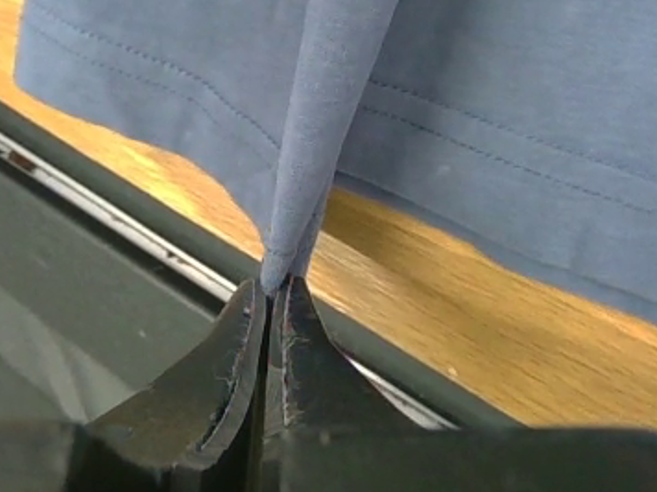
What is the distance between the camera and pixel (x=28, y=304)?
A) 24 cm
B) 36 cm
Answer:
A)
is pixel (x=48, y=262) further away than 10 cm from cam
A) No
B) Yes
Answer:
B)
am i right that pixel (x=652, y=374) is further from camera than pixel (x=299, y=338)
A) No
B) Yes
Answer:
B)
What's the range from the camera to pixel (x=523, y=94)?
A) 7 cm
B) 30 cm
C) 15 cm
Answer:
C)
